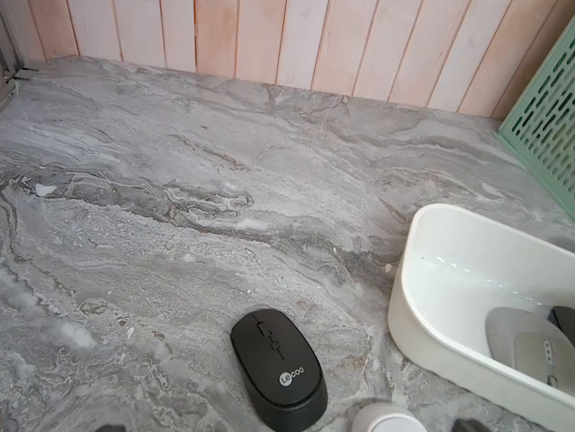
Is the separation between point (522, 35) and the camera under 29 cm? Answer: No
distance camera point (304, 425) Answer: 23.6 cm
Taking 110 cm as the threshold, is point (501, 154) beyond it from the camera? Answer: No
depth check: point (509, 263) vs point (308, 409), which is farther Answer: Point (509, 263)
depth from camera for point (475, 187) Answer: 49.1 cm
